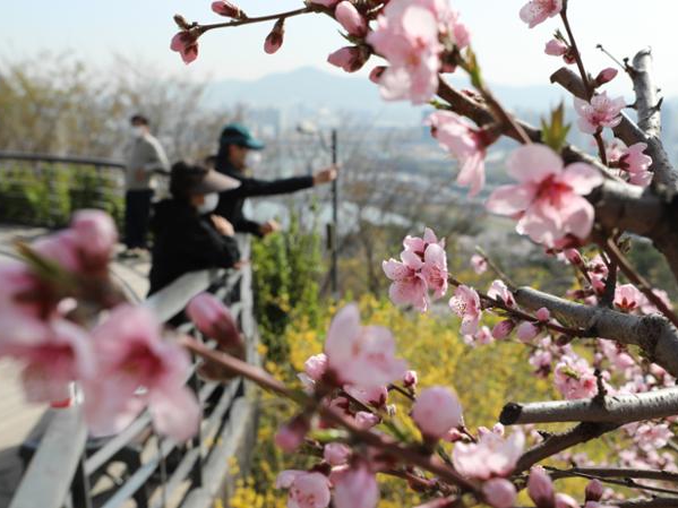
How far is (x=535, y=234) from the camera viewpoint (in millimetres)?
592

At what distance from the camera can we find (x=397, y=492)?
4.44m

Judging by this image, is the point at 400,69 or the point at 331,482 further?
the point at 331,482

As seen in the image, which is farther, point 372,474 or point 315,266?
point 315,266

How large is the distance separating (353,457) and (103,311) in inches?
8.8

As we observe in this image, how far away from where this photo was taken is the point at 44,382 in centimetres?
39

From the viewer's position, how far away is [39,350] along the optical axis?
14.8 inches

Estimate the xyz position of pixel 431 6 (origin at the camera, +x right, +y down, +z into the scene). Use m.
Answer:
(0.08, -0.23, 0.57)

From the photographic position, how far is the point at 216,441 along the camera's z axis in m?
3.67

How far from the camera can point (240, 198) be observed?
4081 mm

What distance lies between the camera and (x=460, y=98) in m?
0.62

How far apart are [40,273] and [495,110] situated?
15.2 inches

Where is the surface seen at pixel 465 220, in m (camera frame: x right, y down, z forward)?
(2.75, -0.74, 13.48)

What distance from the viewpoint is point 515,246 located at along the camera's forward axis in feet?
49.7

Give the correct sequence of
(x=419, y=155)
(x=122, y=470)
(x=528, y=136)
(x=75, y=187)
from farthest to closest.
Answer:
(x=419, y=155) → (x=75, y=187) → (x=122, y=470) → (x=528, y=136)

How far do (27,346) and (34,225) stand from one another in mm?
10122

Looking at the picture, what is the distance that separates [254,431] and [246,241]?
134cm

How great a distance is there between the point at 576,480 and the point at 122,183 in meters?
7.59

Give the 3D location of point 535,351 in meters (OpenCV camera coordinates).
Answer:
(0.82, 0.41, 2.59)

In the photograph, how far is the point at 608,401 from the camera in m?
0.81

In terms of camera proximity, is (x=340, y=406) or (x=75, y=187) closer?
(x=340, y=406)

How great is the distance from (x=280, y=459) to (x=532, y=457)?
12.6 ft

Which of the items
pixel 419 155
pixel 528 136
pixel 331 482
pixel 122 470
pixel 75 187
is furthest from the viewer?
pixel 419 155
